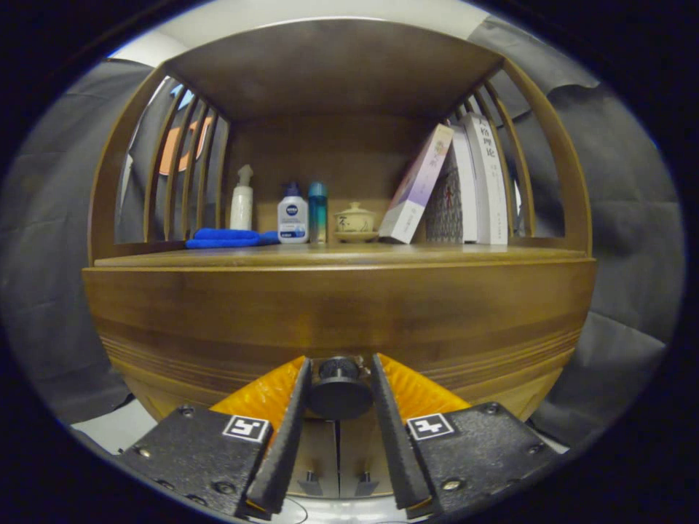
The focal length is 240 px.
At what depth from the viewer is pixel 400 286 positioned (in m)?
0.135

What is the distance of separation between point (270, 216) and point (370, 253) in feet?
1.294

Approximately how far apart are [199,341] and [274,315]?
70mm

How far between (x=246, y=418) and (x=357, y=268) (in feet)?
0.346

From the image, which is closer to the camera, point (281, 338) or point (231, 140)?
point (281, 338)

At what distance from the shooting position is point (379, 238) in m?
0.414

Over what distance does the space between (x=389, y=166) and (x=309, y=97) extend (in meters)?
0.254

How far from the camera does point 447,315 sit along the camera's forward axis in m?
0.137

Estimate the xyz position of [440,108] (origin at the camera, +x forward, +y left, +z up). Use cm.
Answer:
(39.6, -21.5, 40.9)

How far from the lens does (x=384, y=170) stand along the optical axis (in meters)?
0.474

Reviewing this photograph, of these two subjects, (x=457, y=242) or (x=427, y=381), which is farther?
(x=457, y=242)

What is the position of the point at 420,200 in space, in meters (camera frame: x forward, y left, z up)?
(0.307, -0.099, 0.098)

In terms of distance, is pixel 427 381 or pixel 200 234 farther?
pixel 200 234

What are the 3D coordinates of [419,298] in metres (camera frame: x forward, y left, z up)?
(0.135, -0.042, -0.025)

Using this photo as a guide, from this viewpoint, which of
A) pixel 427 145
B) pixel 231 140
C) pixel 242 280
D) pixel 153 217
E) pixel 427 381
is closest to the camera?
pixel 427 381

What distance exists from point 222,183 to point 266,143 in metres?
0.146

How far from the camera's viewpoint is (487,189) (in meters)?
0.295

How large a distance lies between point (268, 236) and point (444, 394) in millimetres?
369

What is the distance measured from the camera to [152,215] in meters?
0.233

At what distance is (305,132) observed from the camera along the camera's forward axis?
45.3 centimetres

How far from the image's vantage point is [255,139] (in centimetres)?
44.6

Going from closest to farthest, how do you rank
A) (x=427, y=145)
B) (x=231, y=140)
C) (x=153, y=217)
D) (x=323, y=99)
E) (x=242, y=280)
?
(x=242, y=280), (x=153, y=217), (x=427, y=145), (x=323, y=99), (x=231, y=140)

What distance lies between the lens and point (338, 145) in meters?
0.462
